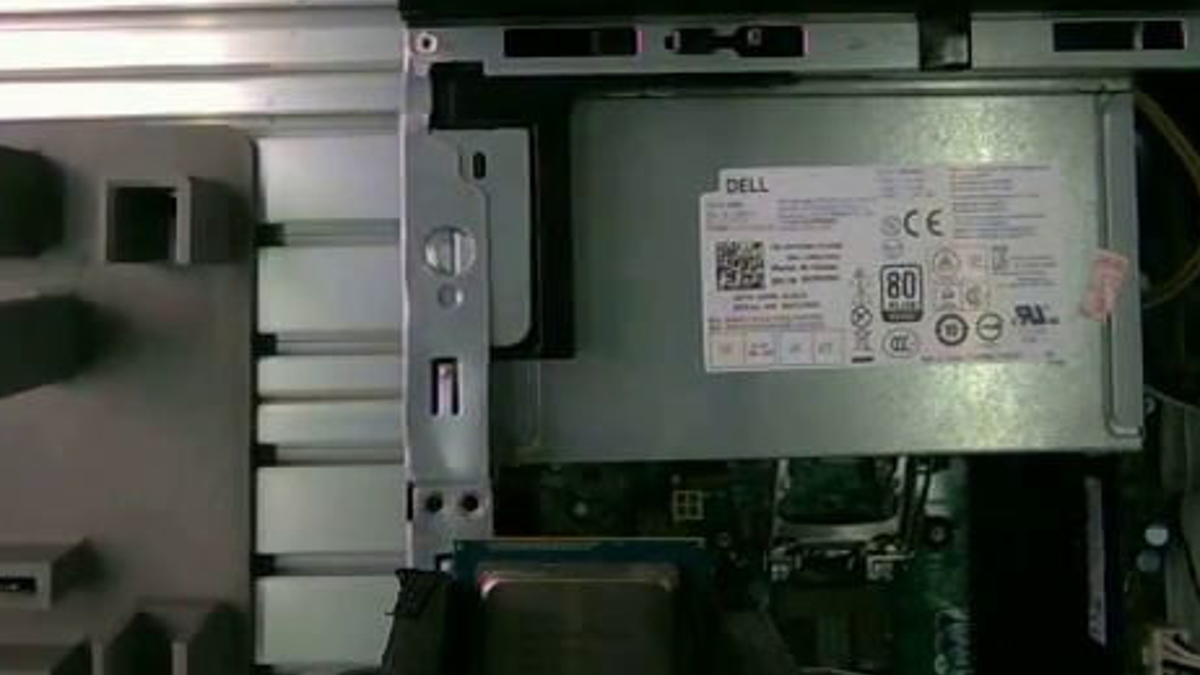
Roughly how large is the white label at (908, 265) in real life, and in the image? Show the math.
True size: about 7.7 cm
Opposite edges: (701, 271), (1062, 261)
Size in the image = sqrt((1062 - 701)^2 + (271 - 261)^2) = 361 px
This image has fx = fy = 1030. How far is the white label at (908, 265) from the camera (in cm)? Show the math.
Depth = focal length * true size / size in the image = 1030 * 7.7 / 361 = 22.0 cm
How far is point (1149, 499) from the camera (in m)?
0.356
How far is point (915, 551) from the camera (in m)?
0.354
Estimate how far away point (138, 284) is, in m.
0.370
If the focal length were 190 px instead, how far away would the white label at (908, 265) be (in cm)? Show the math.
Depth = focal length * true size / size in the image = 190 * 7.7 / 361 = 4.1 cm
